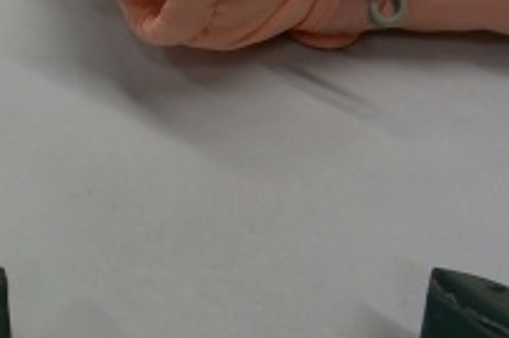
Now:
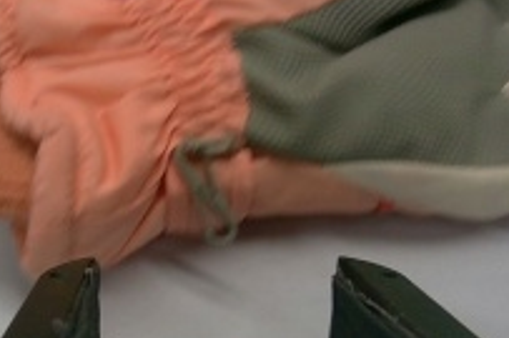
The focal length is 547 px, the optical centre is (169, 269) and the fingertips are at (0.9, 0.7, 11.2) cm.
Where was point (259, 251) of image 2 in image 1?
[392, 69]
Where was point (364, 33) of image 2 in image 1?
out of view
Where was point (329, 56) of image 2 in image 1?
out of view
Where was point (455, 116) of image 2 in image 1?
out of view
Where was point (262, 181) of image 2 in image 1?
out of view
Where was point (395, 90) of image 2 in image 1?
out of view
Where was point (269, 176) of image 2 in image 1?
out of view
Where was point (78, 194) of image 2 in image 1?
out of view
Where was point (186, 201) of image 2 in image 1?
out of view
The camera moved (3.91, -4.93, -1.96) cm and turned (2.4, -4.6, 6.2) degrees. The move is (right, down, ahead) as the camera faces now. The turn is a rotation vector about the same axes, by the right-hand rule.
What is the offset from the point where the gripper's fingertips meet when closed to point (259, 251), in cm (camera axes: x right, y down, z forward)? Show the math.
Same point in image 1: (392, 69)
Lens distortion: small
Corrected for the turn = (392, 69) rotated by (-2.4, 4.6, -6.2) degrees = (418, 62)
Parallax in y = 62 − 251 = -189 px
Pixels from centre = 62 − 269 = -207 px
Depth = (focal length × move down − pixels from centre × move ahead) / parallax = (547 × (-4.93) − (-207) × (-1.96)) / (-189) = (-2696.71 − 405.72) / (-189) = -3102.43 / (-189) = 16.4 cm
Right of the camera = (x − centre x) × depth / focal length = (259 − 169) × 16.4 / 547 = 2.7 cm
Down from the camera = (y − centre y) × depth / focal length = (251 − 269) × 16.4 / 547 = -0.5 cm
Offset = (right, down, depth) − fingertips = (2.7, -0.5, 16.4) − (0.9, 0.7, 11.2) = (1.8, -1.2, 5.2) cm
Between the fingers? no
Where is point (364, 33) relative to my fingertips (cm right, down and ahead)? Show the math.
Same point in image 1: out of view, so can't triangulate
Depth by eye ≈ 15.3 cm
Right of the camera = (x − centre x) × depth / focal length = (364 − 169) × 15.3 / 547 = 5.5 cm
Down from the camera = (y − centre y) × depth / focal length = (33 − 269) × 15.3 / 547 = -6.6 cm
Offset = (right, down, depth) − fingertips = (5.5, -6.6, 15.3) − (0.9, 0.7, 11.2) = (4.6, -7.3, 4.1) cm
Between the fingers? no
